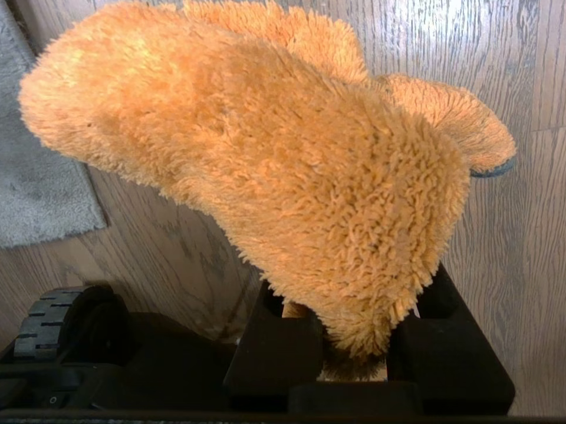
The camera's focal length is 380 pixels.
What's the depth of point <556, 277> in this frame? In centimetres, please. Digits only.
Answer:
49.9
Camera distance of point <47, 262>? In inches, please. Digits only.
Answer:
21.3
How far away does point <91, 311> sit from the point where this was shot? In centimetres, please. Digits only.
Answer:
49.1
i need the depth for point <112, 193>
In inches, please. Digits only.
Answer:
19.4
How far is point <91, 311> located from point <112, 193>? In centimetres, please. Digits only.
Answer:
14.9
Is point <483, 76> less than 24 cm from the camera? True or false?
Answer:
false
